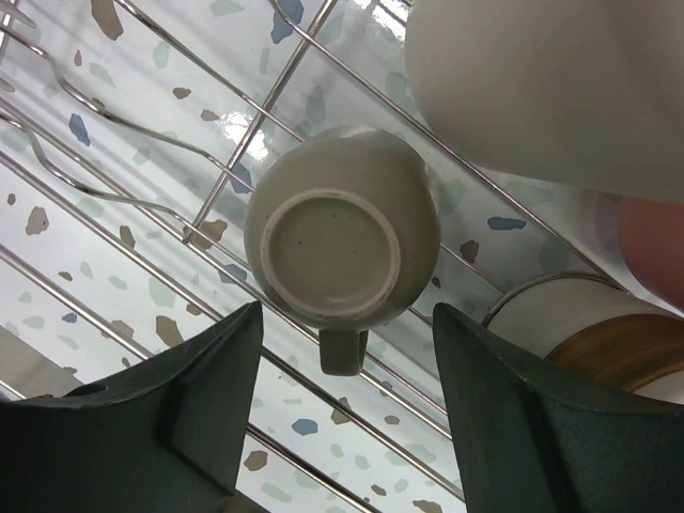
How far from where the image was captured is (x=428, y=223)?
13.0cm

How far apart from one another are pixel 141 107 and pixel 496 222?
17.4cm

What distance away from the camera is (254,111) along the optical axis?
190 millimetres

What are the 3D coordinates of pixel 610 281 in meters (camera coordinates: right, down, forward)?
(0.117, 0.008, 0.188)

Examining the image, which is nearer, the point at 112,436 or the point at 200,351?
the point at 112,436

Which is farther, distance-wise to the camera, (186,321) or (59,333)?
(59,333)

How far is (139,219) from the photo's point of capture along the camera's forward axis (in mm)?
219

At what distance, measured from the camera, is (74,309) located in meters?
0.248

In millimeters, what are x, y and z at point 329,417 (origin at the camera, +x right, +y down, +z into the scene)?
(-12, 89, 241)

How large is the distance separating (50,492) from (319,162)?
0.095 meters

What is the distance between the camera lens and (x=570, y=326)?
0.141 metres

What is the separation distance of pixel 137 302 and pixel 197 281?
0.042 metres

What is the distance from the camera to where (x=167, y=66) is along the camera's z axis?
0.190 meters

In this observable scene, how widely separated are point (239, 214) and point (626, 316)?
0.548ft

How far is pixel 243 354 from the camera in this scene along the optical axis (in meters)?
0.122

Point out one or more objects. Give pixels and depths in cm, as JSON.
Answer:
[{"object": "dish rack", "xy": [139, 128], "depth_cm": 20.2}]

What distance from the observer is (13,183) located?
0.739 feet

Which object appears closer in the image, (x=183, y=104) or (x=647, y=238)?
(x=647, y=238)
